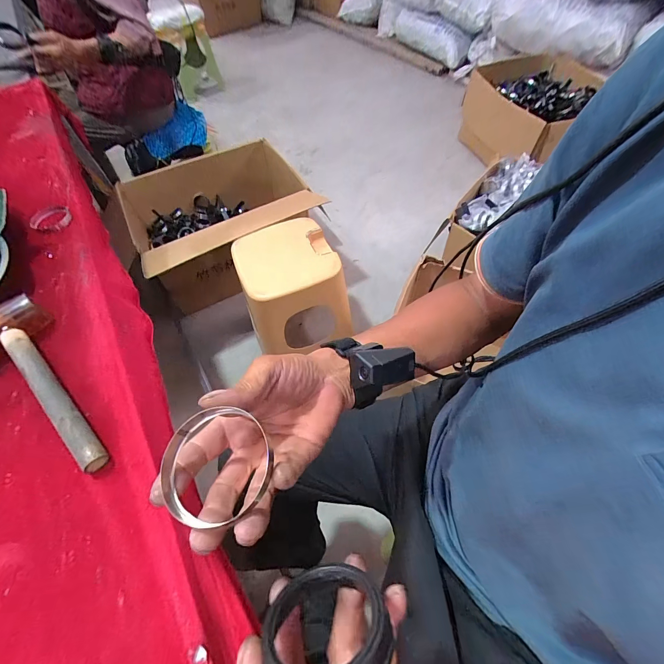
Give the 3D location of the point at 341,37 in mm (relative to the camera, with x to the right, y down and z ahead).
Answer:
(40, -1287, 1444)

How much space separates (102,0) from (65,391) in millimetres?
1038

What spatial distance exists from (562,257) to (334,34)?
173.6cm

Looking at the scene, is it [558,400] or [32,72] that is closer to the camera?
[558,400]

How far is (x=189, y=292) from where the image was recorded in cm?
135.0

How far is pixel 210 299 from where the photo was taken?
1.429 metres

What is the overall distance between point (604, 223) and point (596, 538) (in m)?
0.205

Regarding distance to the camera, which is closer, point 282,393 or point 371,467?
point 282,393

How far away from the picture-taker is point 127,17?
0.876 m

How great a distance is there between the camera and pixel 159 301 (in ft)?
5.269

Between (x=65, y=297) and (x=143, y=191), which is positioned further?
(x=143, y=191)

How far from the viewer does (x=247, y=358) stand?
1.278 meters

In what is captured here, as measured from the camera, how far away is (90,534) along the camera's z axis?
371 mm

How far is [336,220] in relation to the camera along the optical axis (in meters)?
1.524

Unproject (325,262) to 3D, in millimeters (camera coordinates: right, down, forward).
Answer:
(-18, -198, 944)

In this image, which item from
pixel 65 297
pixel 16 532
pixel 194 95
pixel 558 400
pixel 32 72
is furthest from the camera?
pixel 194 95

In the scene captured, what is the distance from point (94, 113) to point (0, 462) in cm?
121.1

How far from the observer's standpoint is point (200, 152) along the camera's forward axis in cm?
128.5

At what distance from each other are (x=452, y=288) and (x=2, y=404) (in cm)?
63.5

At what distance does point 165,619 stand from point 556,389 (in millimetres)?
417

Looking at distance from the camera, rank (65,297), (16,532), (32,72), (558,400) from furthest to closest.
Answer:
(32,72), (65,297), (16,532), (558,400)

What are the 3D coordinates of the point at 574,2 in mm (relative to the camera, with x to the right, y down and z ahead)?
(1262, -1714, 1718)

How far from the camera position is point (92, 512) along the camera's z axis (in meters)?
0.381
